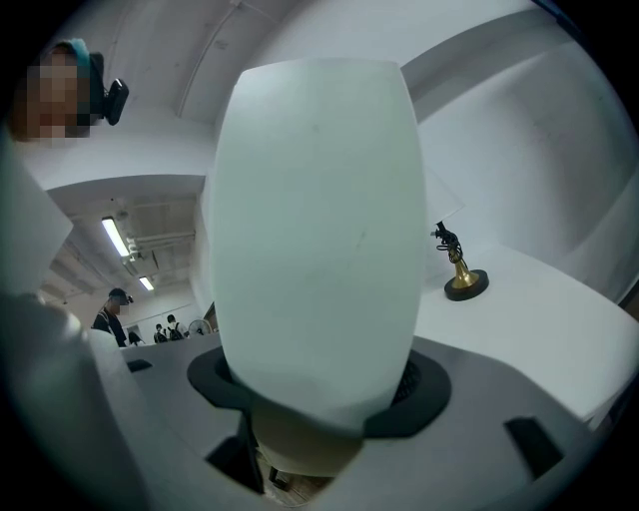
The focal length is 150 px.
**Question:** Tell me by how much the spot at pixel (212, 143) is farther from the camera than the spot at pixel (437, 220).
**Answer:** 90 cm

**Question:** Quick one: the spot at pixel (259, 116) nearer the lens than the spot at pixel (432, 313)? True or false?
**Answer:** True

**Question:** How far is the spot at pixel (184, 242) located from the spot at pixel (212, 143)?
**Answer:** 253 cm

**Question:** How far is the spot at pixel (432, 313) away from the spot at pixel (259, 116)?
**Answer:** 51 cm

**Question:** How much further from the lens than the spot at pixel (188, 207) is the spot at pixel (184, 242)?
**Answer:** 42 cm

**Question:** Tell me the distance between the spot at pixel (194, 216) and the spot at pixel (437, 220).
**Answer:** 356 cm

**Question:** Where along the depth axis is the spot at pixel (194, 216), counting from the camera?
**Answer:** 246 cm

